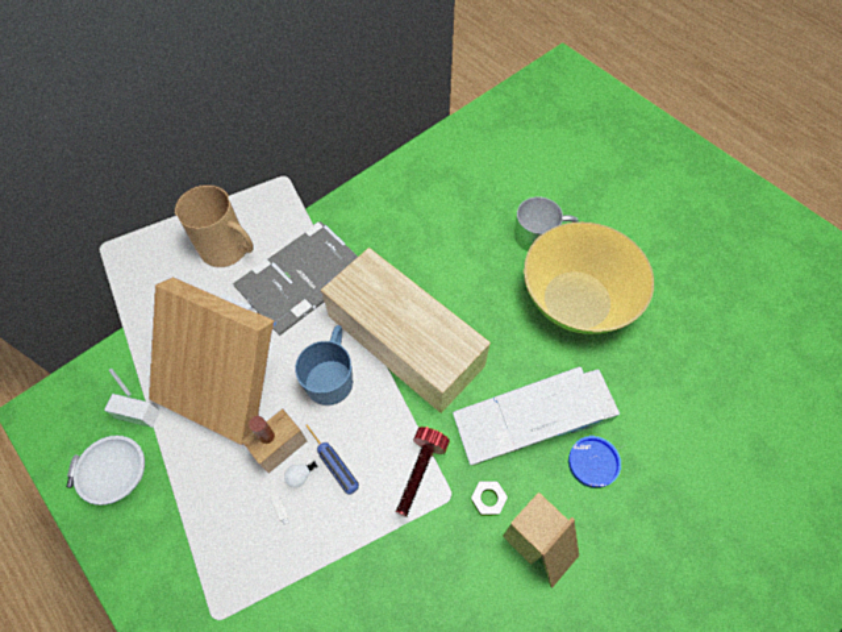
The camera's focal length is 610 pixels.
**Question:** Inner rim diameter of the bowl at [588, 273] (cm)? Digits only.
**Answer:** 18.0

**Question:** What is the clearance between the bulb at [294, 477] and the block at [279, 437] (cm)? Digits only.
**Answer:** 1.6

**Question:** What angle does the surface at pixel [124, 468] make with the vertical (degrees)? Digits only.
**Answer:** 89

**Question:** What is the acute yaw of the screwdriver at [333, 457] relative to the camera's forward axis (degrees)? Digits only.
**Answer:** 37

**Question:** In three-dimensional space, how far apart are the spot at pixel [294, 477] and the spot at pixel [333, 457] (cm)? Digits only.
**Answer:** 5.6

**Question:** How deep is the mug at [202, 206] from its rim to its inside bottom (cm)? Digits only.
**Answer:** 10.1

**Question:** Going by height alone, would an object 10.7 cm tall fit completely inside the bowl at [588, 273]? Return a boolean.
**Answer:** false

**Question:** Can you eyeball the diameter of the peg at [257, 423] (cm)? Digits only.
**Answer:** 2.0

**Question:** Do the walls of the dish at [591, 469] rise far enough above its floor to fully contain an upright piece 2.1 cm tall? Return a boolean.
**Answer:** false

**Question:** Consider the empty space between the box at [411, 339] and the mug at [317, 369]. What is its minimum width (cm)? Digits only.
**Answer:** 0.9

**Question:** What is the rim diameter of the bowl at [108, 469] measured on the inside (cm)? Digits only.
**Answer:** 8.2

